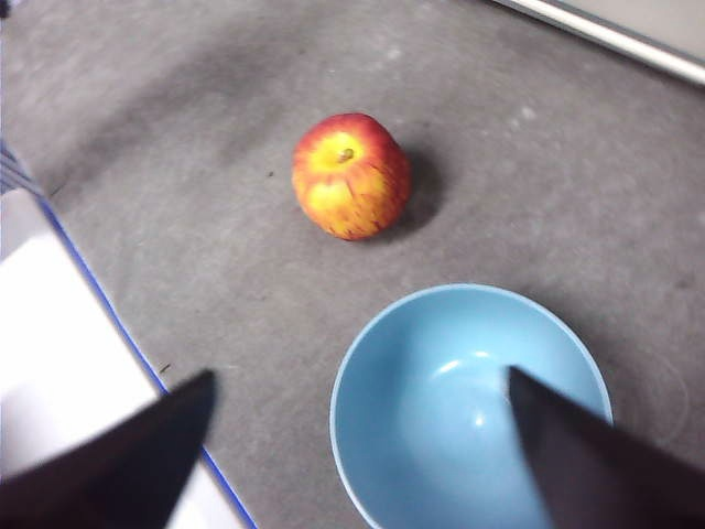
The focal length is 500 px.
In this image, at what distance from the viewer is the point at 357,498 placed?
223mm

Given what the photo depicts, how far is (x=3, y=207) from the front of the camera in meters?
0.457

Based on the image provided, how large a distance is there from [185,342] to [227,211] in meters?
0.102

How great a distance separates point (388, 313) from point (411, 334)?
0.079 ft

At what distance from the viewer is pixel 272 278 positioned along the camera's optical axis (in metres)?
0.341

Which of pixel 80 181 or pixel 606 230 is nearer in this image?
pixel 606 230

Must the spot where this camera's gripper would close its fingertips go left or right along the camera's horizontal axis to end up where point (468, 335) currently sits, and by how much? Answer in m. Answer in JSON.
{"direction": "right", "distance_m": 0.057}

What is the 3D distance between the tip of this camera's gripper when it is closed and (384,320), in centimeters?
12.6

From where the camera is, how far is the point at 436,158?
13.42 inches

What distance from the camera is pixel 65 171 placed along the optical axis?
0.453m

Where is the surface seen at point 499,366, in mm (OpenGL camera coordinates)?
(75, -56, -271)

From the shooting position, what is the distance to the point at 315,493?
0.904 ft

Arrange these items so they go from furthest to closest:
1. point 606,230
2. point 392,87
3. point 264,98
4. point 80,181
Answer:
point 80,181
point 264,98
point 392,87
point 606,230

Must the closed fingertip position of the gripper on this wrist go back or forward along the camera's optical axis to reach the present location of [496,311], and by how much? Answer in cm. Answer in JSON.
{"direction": "forward", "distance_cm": 12.2}

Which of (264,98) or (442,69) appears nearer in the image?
(442,69)

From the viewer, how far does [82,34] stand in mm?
542

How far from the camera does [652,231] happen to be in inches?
10.93

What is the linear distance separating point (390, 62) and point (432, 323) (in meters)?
0.228

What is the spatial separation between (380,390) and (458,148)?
17.4 cm

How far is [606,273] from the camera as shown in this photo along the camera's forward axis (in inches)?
10.87

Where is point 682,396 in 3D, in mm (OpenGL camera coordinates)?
(156, -65, -242)

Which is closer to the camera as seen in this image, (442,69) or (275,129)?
(442,69)

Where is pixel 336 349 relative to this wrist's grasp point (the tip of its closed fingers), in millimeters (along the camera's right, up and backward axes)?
(-16, -24, -183)

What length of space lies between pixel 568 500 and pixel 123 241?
385 millimetres

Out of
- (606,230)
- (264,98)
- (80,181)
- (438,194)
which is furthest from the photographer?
(80,181)

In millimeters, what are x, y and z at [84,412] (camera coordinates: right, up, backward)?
(-189, -102, -341)

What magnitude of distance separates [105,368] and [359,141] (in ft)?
0.784
